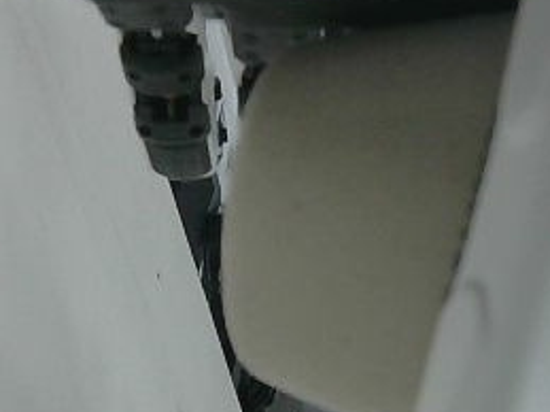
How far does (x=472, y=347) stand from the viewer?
8.4 centimetres

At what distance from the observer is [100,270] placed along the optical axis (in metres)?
0.680

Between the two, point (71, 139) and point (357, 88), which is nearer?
point (357, 88)

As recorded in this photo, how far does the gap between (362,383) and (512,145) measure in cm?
3.7

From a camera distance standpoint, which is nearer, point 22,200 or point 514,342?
point 514,342

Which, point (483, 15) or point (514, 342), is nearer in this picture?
point (514, 342)

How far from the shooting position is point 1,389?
1.775ft

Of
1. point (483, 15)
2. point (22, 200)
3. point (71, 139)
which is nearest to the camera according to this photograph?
point (483, 15)

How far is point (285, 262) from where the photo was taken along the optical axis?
0.108 metres

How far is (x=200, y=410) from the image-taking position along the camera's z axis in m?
0.917

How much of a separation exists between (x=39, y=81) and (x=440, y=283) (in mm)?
528

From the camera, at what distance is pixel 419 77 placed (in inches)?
4.06

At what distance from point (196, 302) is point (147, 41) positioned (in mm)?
734

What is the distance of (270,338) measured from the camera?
113mm

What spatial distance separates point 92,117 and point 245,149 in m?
0.579

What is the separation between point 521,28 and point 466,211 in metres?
0.021

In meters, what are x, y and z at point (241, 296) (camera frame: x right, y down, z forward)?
(-0.004, 0.010, 0.113)

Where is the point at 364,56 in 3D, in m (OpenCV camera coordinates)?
(0.010, -0.016, 0.108)

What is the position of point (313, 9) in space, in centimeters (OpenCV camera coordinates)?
(0.4, -2.0, 10.1)

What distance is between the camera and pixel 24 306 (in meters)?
0.569

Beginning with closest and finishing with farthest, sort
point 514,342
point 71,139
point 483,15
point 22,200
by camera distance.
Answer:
point 514,342 → point 483,15 → point 22,200 → point 71,139

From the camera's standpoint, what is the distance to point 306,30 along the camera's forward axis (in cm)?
11.5
